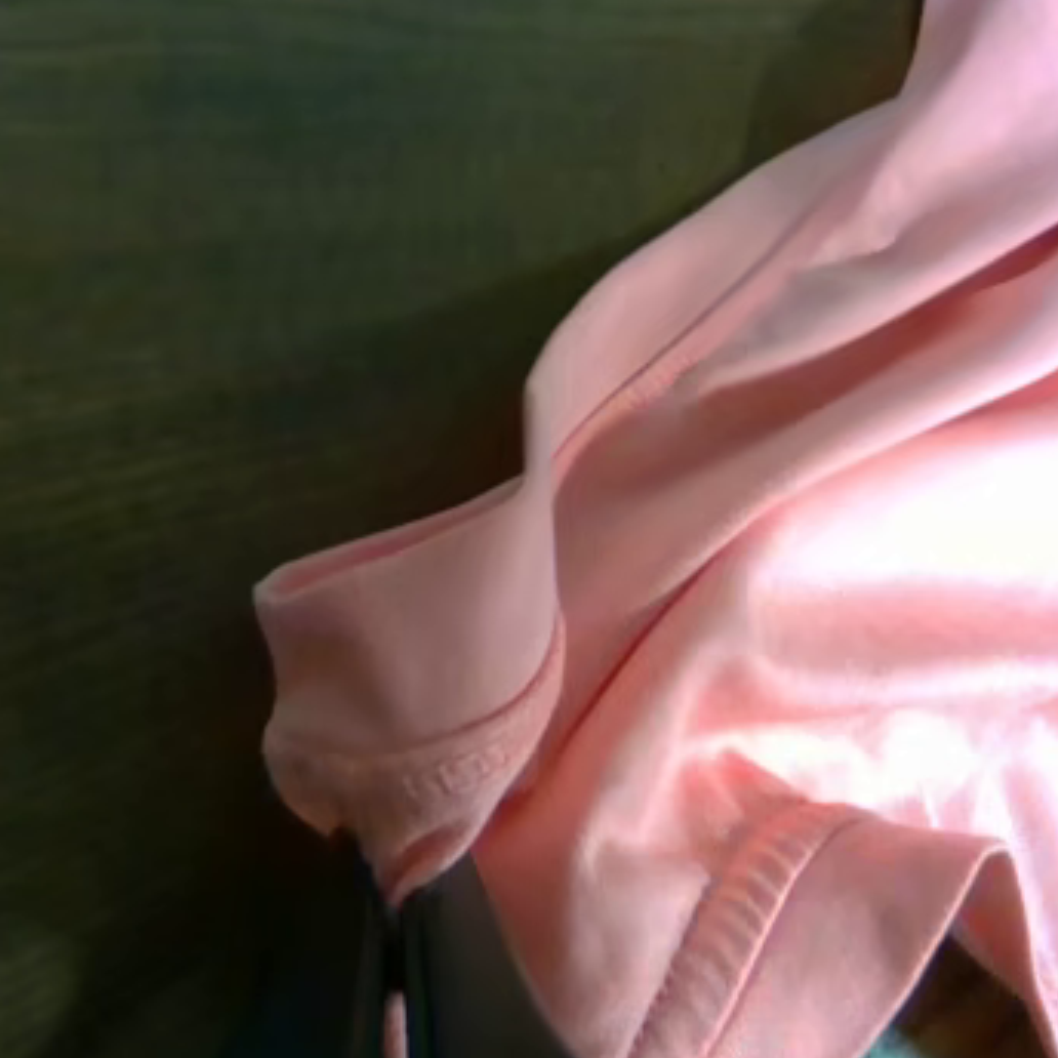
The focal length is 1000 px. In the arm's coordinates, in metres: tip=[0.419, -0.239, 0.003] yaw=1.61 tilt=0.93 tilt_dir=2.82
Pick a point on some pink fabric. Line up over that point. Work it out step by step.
Pink fabric: pixel (884, 662)
Going straight down, the gripper lands at: (335, 883)
Gap right in the picture ≈ 0.088 m
Gap up in the picture ≈ 0.034 m
Picture right, in the arm's axes = (cos(yaw), sin(yaw)) = (cos(1.61), sin(1.61)) = (-0.039, 0.999)
Picture up, in the arm's axes = (-sin(yaw), cos(yaw)) = (-0.999, -0.039)
Move = gap right × picture right + gap up × picture up = 0.088 × (-0.039, 0.999) + 0.034 × (-0.999, -0.039) = (-0.037, 0.087) m
Target = tip + move = (0.419, -0.239) + (-0.037, 0.087) = (0.382, -0.152) m
Distance to move = √((-0.037)² + 0.087²) = 0.095 m
Lined up already (within 0.02 m)? 0.095 ≥ 0.02, so no
